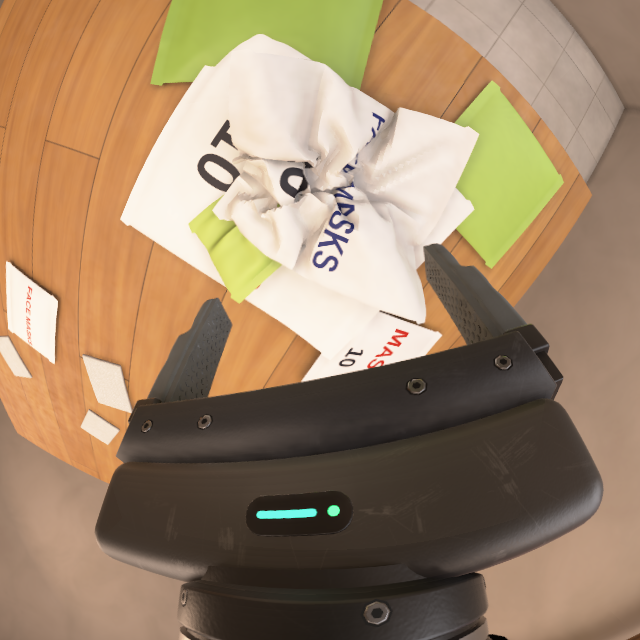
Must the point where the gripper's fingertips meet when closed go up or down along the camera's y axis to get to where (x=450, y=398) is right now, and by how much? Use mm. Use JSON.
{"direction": "down", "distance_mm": 33}

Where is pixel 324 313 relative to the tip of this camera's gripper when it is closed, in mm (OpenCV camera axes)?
(6, 7, 308)

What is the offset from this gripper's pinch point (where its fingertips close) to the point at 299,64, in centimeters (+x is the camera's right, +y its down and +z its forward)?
(-1.9, -21.8, 4.5)

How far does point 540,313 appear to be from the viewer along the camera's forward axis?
1103 mm

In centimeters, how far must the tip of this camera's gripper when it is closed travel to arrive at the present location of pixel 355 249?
18.1

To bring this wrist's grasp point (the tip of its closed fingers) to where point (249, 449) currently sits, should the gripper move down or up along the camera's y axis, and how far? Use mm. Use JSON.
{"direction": "down", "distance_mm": 45}

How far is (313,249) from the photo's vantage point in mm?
332

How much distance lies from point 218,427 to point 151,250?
43.5cm

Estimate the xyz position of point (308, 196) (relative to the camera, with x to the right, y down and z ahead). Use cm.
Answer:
(-1.3, -13.7, 30.6)

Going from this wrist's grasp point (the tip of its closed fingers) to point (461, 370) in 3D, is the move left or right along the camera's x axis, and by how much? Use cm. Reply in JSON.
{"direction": "right", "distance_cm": 3.0}

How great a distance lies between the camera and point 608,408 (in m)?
0.652

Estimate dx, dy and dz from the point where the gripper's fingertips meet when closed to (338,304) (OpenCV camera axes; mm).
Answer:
(28, -6, 296)

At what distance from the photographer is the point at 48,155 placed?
0.915 feet

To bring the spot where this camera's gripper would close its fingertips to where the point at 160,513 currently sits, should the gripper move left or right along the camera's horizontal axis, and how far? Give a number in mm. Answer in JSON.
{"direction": "left", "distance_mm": 34}

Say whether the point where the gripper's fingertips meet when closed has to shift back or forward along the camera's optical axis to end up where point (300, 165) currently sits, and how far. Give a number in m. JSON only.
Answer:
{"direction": "forward", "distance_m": 0.139}

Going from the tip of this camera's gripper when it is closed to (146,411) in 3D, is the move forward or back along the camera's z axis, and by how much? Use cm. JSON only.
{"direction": "back", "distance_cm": 7.8}

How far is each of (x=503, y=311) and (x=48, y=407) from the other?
3.660 ft

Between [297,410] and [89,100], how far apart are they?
0.519m

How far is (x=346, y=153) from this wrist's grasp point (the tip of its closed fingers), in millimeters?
208

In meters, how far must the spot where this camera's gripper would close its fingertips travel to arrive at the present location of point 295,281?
0.287
